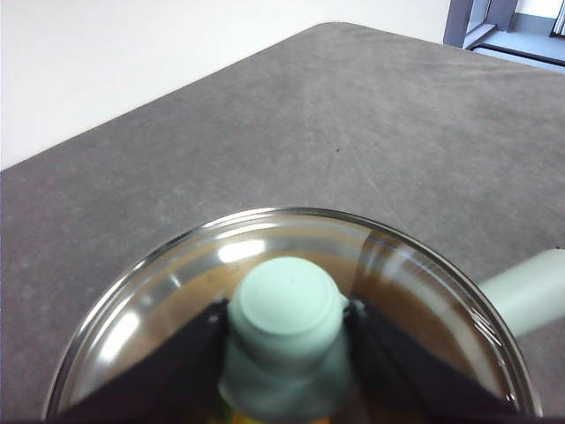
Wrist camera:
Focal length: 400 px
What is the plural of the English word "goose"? Geese
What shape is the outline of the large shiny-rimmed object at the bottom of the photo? Round
how far till the fingertips are even with the lid seen at <423, 292>
Answer in centimeters. Format: JSON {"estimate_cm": 4.3}
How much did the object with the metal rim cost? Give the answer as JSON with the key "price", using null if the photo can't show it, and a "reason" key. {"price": null, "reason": "The photo doesn't show what it cost."}
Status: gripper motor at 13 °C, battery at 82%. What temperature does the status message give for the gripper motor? The gripper motor is at 13 °C.
How far to the left or right of where the gripper is pointing is the lid seen at <423, 292> (centimeters)? Format: JSON Use signs: + is right. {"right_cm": 5.6}
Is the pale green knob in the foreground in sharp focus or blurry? The pale green knob is blurry.
